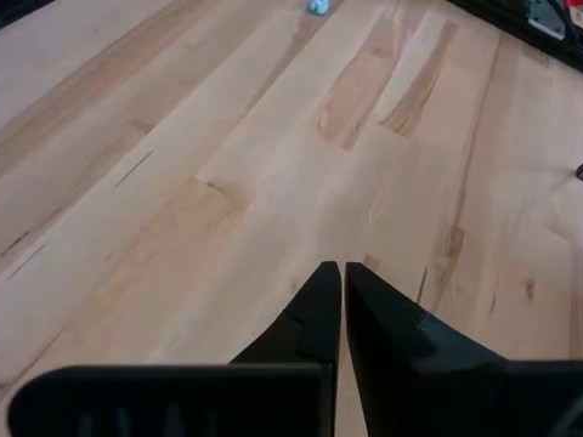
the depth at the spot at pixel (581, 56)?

19.3 in

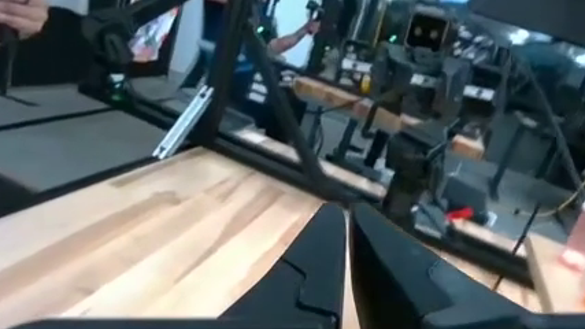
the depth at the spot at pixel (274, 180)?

30.6 in

